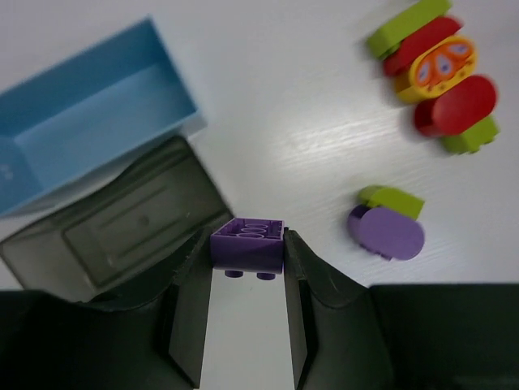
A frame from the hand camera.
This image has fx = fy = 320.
Counting items across the picture from one side, which side, right or left, should you count from for the purple block @ (384, 231) to be counted after the purple lego @ (247, 245)?
a. right
b. left
b

Claim one: the purple block @ (384, 231) sits left of the purple lego @ (247, 245). Claim two: the purple block @ (384, 231) sits right of the purple lego @ (247, 245). Which claim is true, the second claim or the first claim?
a. the first claim
b. the second claim
b

Towing the purple block @ (384, 231) and the purple lego @ (247, 245) away from the lens together, is the purple lego @ (247, 245) the trailing one?
a. no
b. yes
b

If the camera's view of one object were obstructed by the other after lining them up, which would be getting obstructed, the purple lego @ (247, 245) or the purple block @ (384, 231)?
a. the purple block
b. the purple lego
a

